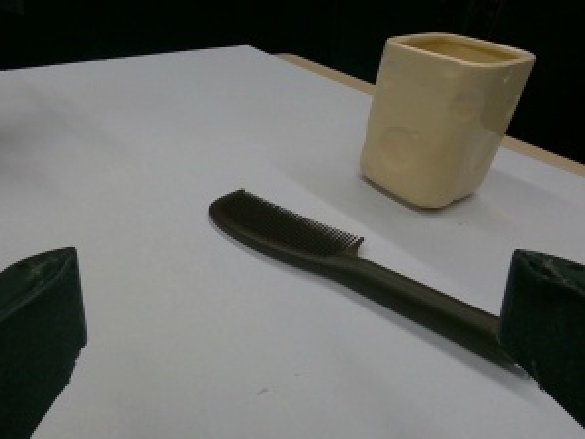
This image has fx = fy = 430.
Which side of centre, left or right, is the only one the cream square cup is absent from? left
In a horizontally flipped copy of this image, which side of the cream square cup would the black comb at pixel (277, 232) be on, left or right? right
